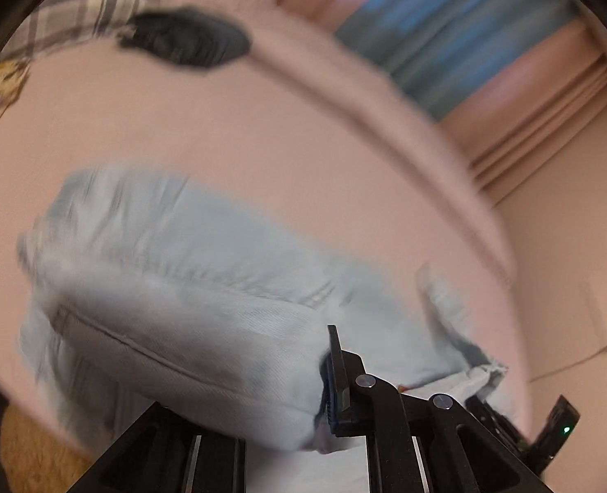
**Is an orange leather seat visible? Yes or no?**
No

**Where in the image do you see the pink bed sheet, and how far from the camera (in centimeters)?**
x=230, y=150, 27 cm

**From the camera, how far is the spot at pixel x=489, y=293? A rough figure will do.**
Looks like 58 cm.

